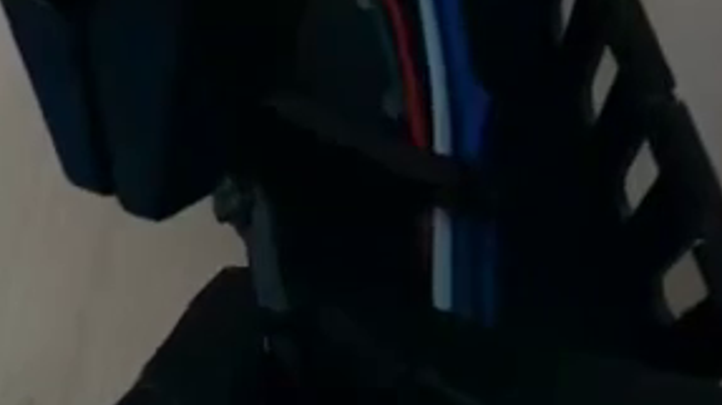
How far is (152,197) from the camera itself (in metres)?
0.067

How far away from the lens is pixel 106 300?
0.138 meters

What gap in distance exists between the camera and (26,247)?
0.472 ft

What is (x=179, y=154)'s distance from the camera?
2.57 inches

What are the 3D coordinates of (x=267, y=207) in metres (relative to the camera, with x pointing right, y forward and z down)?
(-0.011, 0.093, 0.001)

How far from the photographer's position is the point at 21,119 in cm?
15.4

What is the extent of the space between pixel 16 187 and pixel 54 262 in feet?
0.061

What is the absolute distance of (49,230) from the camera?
14.5cm

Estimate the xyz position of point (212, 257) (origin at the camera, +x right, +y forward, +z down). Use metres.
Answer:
(-0.026, 0.138, 0.010)

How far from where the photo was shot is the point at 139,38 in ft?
0.189

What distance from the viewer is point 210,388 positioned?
64 millimetres
